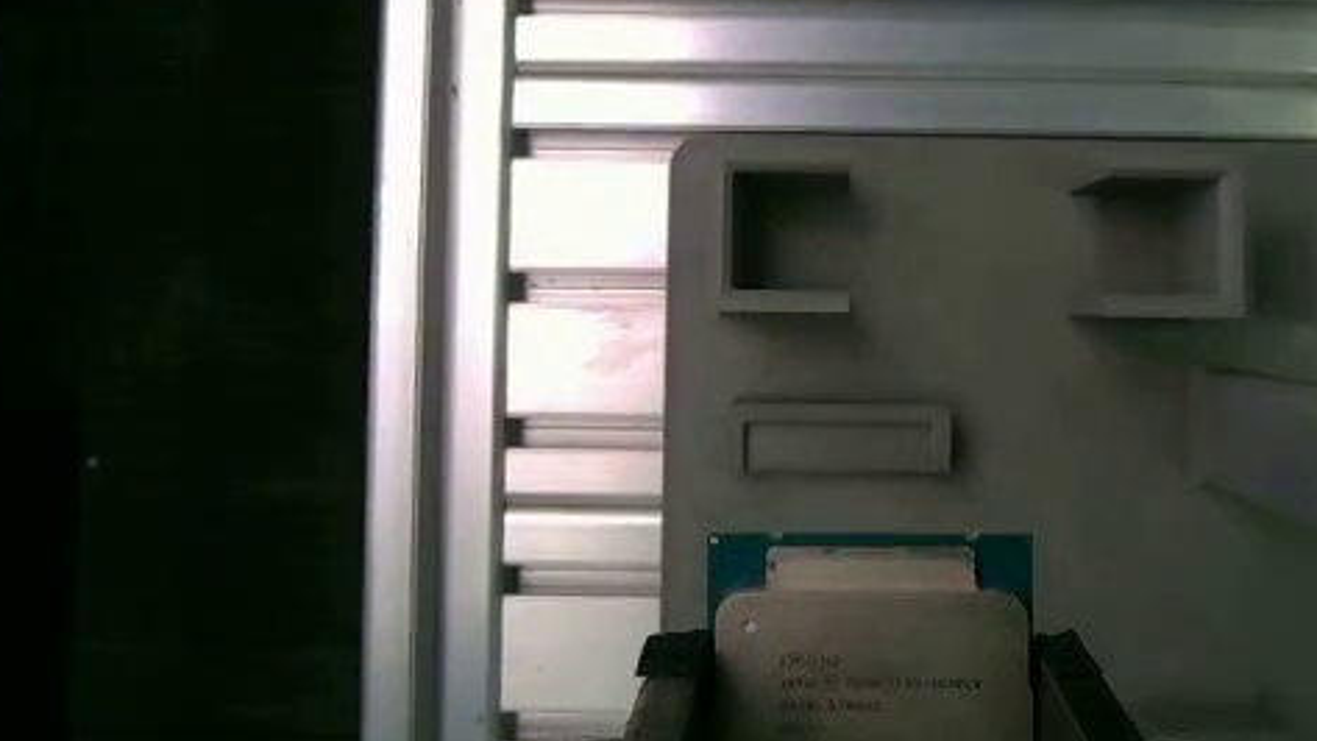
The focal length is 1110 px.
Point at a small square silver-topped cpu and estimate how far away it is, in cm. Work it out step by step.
Pixel: (875, 734)
Edges: (719, 732), (1031, 732)
Size in pixels = 1031 - 719 = 312 px
Real size ≈ 4.2 cm
Depth = focal length × real size / size in pixels = 1110 × 4.2 / 312 = 14.9 cm
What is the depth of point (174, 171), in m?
1.148
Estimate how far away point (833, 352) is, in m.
0.298
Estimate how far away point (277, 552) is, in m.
1.125
